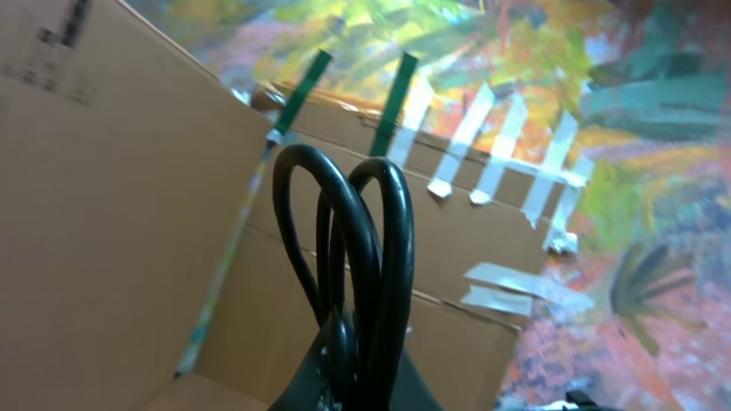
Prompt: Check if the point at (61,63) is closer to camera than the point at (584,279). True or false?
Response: True

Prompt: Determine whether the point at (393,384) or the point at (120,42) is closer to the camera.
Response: point at (393,384)

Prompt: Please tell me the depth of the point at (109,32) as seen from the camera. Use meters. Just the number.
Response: 0.48

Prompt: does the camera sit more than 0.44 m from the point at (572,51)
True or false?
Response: True

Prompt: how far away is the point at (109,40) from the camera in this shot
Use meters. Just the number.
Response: 0.49

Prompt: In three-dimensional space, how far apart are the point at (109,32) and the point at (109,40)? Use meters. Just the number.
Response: 0.01

